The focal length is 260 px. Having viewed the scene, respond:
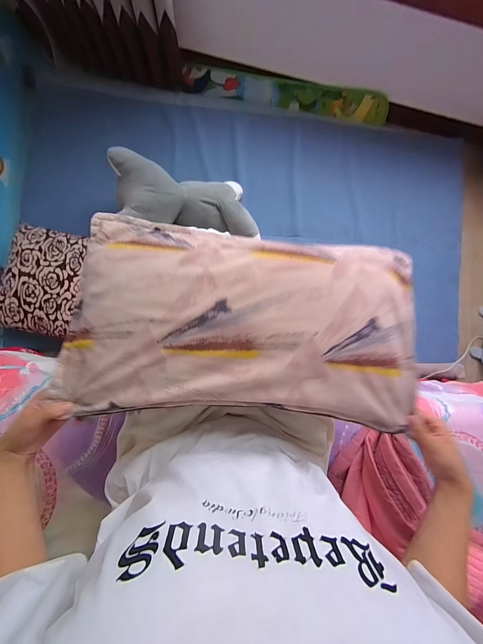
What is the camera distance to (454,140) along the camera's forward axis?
138.0 centimetres

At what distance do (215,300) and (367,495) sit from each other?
1.986 ft

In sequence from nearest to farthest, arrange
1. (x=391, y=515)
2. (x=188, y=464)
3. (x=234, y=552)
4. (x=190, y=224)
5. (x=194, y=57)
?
(x=234, y=552)
(x=188, y=464)
(x=391, y=515)
(x=190, y=224)
(x=194, y=57)

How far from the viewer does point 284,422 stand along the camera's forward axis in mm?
565

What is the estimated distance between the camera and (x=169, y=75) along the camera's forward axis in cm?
114.2

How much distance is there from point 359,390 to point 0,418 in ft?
2.565

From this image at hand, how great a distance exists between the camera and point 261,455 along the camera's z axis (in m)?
0.446

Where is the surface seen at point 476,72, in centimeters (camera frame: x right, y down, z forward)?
(102.7, -109.2, 113.7)

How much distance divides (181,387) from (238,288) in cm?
18.0

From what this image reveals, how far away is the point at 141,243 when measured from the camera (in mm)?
460

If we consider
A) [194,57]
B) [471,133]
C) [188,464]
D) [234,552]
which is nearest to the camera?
[234,552]

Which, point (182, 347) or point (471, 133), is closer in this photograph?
point (182, 347)

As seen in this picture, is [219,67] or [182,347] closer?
[182,347]

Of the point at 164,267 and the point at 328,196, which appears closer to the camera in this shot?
the point at 164,267

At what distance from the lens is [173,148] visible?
3.758 feet

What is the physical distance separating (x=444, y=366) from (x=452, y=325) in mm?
208

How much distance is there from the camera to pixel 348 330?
42.8 cm

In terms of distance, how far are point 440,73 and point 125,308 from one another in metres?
1.707

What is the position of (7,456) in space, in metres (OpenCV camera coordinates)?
(-0.362, 0.208, 0.402)

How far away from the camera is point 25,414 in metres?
0.409

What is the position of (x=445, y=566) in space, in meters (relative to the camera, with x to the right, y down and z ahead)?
(0.324, 0.389, 0.413)

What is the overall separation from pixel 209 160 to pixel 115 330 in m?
1.063

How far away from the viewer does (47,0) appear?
920 mm
